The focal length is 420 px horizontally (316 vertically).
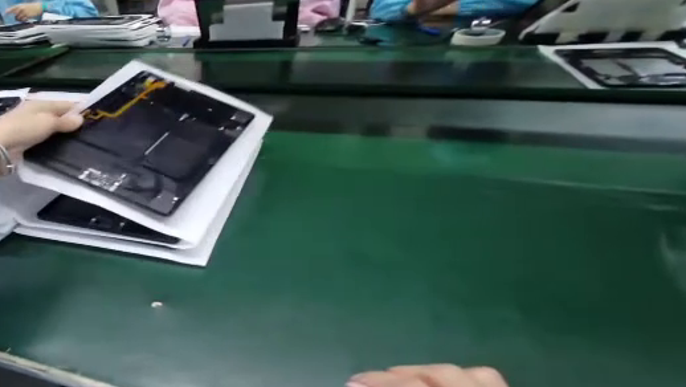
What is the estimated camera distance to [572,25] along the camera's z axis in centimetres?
106.4

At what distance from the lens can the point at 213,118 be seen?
1.541ft

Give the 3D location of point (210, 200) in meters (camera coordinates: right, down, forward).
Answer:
(-0.114, 0.007, 0.375)

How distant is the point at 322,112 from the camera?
1.68 metres

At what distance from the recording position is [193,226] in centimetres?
35.2

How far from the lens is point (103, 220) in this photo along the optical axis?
352mm

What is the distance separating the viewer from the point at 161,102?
0.45 metres

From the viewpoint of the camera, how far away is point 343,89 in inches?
47.22

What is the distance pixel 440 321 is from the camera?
34.4cm

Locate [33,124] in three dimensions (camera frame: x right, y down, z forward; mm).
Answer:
(-245, -82, 291)

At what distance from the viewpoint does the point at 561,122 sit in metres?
1.49
